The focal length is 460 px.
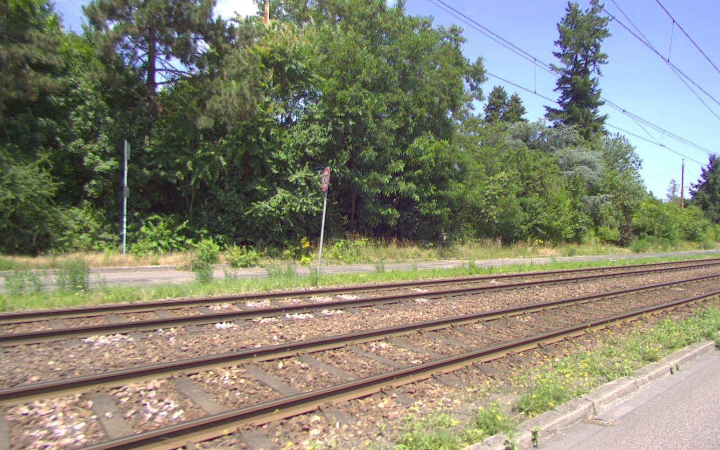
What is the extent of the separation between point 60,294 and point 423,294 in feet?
23.0

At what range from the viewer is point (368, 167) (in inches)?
876

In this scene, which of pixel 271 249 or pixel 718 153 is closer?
pixel 271 249

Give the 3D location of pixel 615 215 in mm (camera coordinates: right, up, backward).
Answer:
(22977, 813, -41660)

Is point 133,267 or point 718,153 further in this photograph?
point 718,153

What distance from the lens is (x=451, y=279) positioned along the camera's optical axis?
506 inches

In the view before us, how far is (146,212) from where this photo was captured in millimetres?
17908

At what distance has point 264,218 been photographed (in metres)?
17.5

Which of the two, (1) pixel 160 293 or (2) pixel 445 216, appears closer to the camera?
(1) pixel 160 293

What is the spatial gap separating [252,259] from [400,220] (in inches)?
327

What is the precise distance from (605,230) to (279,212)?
33.1 meters

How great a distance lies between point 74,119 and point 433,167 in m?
15.3

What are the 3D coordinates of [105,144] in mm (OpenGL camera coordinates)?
(-8494, 2567, -15580)

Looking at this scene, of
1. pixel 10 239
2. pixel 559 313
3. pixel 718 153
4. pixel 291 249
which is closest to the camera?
pixel 559 313

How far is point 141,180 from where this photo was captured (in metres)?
15.7

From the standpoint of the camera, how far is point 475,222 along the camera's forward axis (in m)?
29.3

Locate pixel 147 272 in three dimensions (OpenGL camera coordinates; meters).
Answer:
(-6.70, -1.44, -14.60)

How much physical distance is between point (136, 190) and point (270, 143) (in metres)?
5.08

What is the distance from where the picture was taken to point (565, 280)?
13947 mm

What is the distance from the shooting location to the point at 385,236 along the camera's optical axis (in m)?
23.6

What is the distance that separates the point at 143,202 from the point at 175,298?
330 inches

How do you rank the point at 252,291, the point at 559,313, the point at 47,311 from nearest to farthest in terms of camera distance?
the point at 47,311 < the point at 559,313 < the point at 252,291

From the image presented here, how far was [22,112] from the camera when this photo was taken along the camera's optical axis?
15.8 metres
